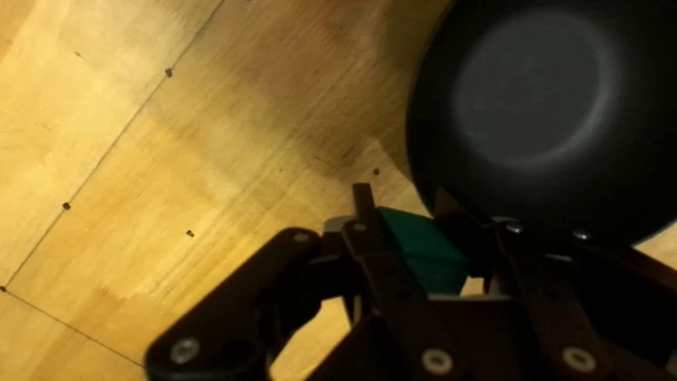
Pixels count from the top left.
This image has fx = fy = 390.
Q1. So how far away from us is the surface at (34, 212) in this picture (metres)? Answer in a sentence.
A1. The surface at (34, 212) is at a depth of 0.286 metres.

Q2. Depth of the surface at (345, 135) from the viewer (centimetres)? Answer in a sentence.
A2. The surface at (345, 135) has a depth from the camera of 26.4 centimetres.

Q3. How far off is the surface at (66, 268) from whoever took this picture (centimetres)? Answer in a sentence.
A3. The surface at (66, 268) is at a depth of 30.3 centimetres.

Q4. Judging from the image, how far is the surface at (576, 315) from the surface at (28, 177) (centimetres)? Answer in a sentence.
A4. As the crow flies, the surface at (576, 315) to the surface at (28, 177) is 33.6 centimetres.

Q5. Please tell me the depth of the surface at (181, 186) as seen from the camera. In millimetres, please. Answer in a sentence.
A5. The surface at (181, 186) lies at roughly 278 millimetres from the camera.

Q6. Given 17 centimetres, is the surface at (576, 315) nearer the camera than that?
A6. yes

